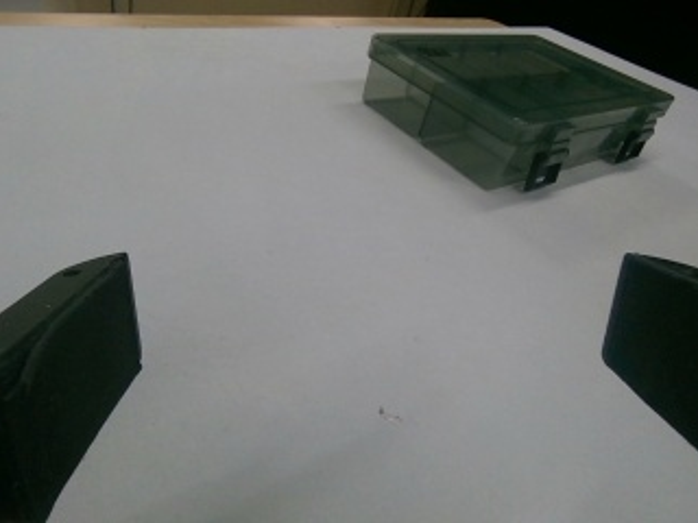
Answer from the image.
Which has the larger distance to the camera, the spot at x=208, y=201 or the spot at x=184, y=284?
the spot at x=208, y=201
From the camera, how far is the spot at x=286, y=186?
0.247 meters
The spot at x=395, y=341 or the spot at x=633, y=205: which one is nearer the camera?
the spot at x=395, y=341
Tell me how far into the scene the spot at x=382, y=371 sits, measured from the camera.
0.171 meters
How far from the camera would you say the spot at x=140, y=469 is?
0.126 meters
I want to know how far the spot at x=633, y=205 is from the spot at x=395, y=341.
0.228 meters
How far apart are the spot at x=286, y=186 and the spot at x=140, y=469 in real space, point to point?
0.156 meters
